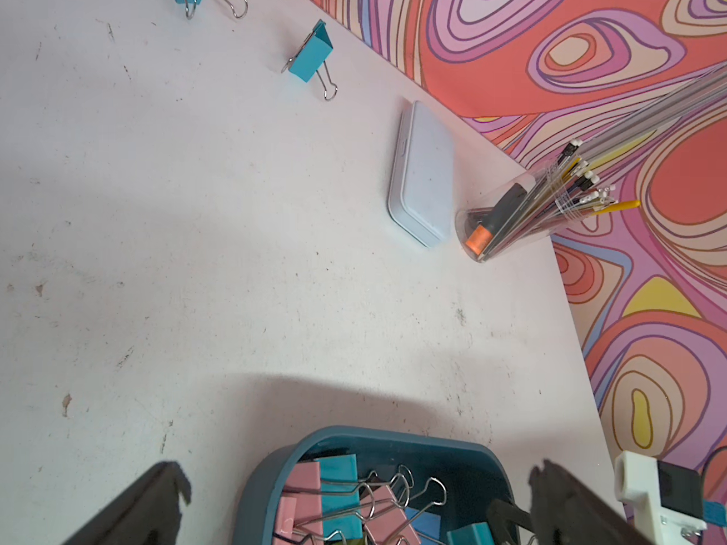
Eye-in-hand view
how far ahead along the gripper direction is the pink clip near 287,521
(in mm) A rough figure will do.
80
What distance along the pointing axis separates the jaws from the teal clip near 305,63? (in mm) A rough figure will do.
394
For alignment with the pink clip near 287,521, is a left correction of the hand required?
Yep
Left or right of the claw is the teal clip near 305,63?
left
From the end effector's own viewpoint, up or down to point at the teal clip near 305,63?
up
